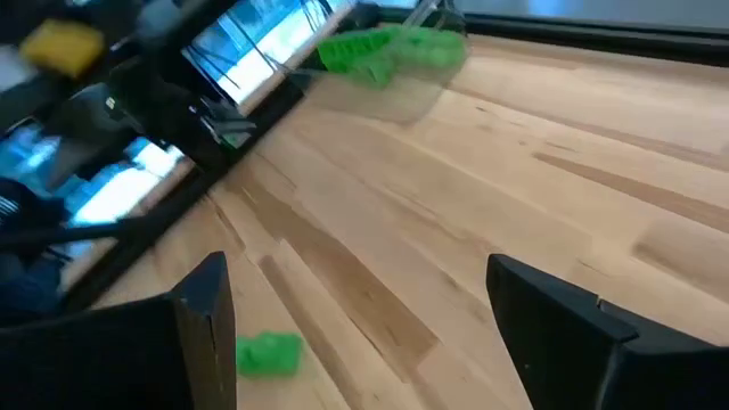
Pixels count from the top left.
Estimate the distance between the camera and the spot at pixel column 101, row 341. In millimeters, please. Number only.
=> 47
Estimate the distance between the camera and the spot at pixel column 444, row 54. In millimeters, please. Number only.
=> 450
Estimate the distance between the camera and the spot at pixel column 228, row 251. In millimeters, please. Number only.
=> 483
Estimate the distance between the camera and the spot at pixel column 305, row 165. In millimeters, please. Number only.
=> 509
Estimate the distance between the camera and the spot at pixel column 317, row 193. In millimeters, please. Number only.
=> 463
